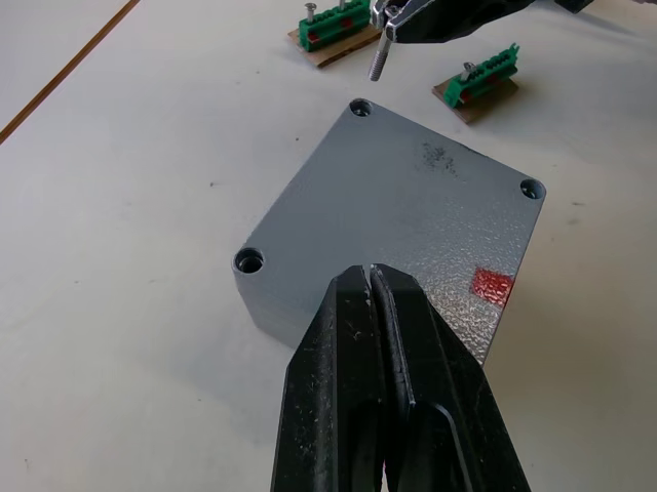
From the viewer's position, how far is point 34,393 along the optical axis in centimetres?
14.0

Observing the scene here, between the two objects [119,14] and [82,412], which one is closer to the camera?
[82,412]

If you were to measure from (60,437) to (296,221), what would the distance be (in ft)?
0.362

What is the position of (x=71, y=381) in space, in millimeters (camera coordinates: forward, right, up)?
(143, -92, -49)

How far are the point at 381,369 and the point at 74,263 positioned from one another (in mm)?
151

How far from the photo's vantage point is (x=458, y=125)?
0.214 metres

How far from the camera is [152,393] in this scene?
0.469 feet

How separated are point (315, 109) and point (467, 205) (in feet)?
0.379

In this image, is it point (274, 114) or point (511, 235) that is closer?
point (511, 235)

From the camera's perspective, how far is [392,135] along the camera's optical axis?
13.6 cm

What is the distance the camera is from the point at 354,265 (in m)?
0.104

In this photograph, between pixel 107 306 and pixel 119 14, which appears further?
pixel 119 14

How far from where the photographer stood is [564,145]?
21.2 cm

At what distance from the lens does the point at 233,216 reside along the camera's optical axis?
0.178 m

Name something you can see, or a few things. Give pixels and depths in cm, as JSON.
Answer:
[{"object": "small screw", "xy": [379, 59], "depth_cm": 15.3}, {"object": "lid", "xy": [399, 220], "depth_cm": 11.7}]

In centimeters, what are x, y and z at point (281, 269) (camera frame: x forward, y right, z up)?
(11.0, -1.3, -0.6)

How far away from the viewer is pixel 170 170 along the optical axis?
0.187 metres

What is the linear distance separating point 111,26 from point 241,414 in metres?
0.226
